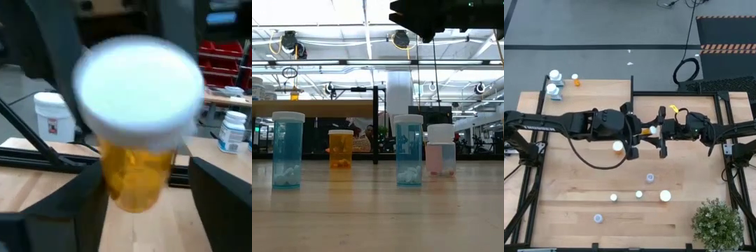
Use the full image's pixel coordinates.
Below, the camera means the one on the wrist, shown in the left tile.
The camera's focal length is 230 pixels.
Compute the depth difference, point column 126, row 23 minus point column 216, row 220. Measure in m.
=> approx. 0.040 m
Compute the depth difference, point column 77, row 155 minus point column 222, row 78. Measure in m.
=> approx. -3.622 m
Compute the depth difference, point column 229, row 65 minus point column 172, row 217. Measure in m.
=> approx. 3.736 m
